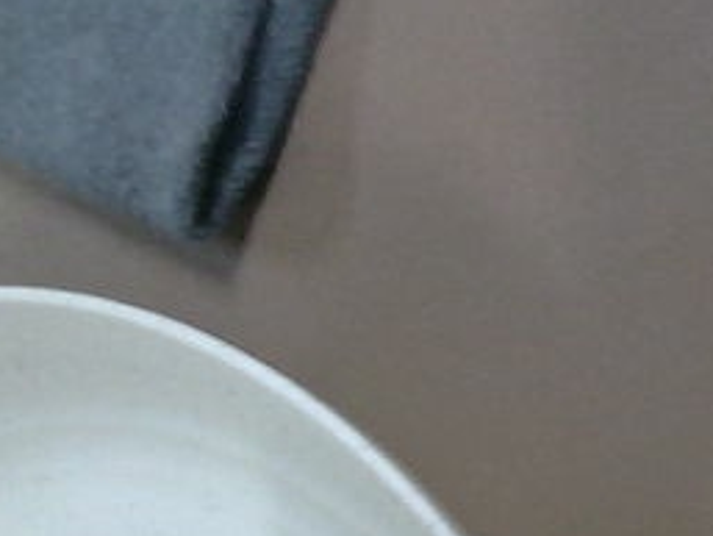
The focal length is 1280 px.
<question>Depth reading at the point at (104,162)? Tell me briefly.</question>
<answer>Depth: 27.9 cm.</answer>
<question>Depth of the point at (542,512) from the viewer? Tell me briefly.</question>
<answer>Roughly 22.9 cm.</answer>
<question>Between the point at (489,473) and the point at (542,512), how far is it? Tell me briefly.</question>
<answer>roughly 1.2 cm</answer>
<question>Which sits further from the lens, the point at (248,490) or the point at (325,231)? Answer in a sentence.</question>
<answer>That would be the point at (325,231).</answer>
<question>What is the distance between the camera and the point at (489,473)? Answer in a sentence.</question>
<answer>I'd say 23.5 cm.</answer>
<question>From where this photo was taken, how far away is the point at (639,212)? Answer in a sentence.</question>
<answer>It's 22.7 cm away.</answer>
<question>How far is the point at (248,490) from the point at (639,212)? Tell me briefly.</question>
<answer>Just about 8.4 cm.</answer>
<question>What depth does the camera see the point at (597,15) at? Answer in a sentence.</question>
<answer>It's roughly 23.5 cm from the lens.</answer>
